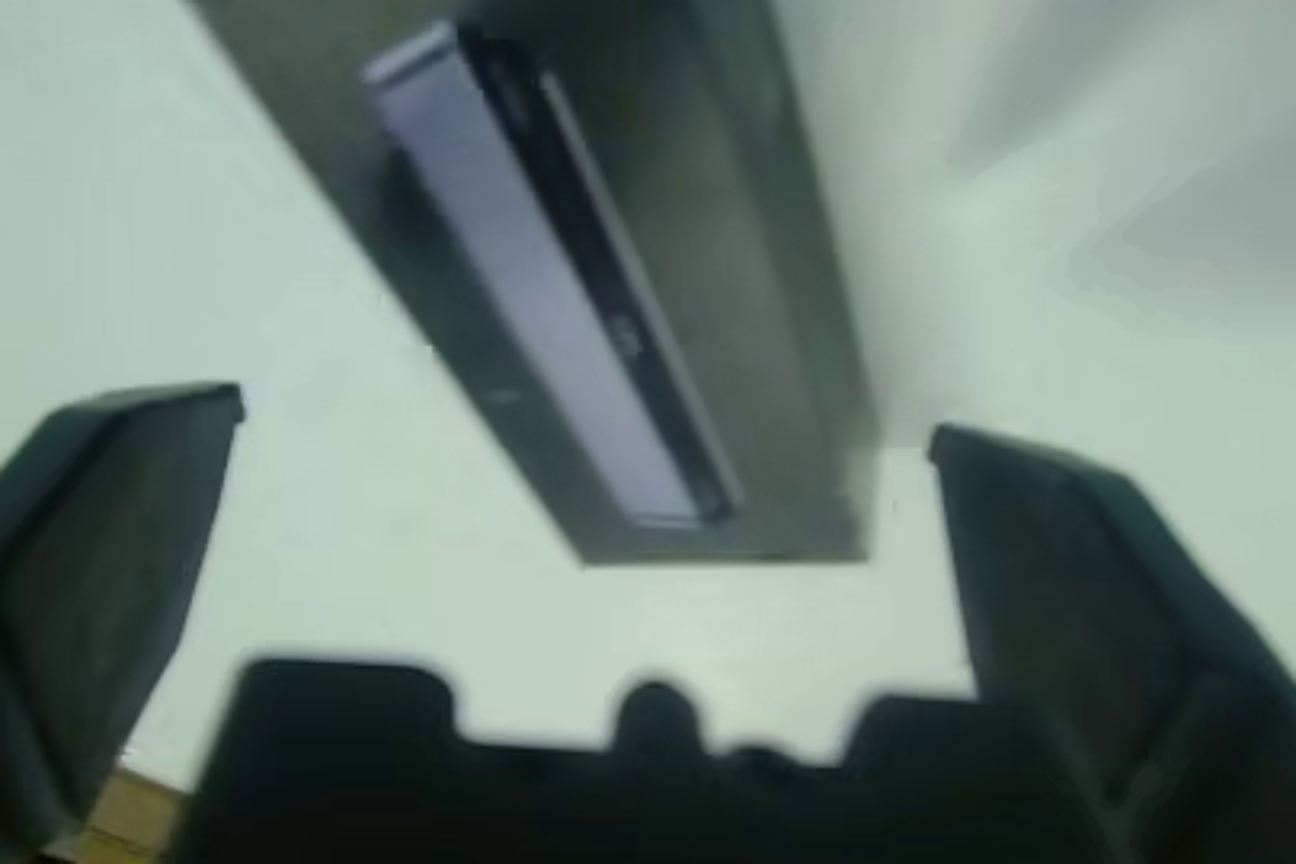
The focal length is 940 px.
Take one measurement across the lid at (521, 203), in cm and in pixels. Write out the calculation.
Real size ~ 6.2 cm
Endpoints: (361, 247), (806, 125)
Size in the image = sqrt((806 - 361)**2 + (247 - 125)**2) = 461 px
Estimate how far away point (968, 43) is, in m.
0.117
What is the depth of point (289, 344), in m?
0.199
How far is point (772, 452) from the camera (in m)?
0.143
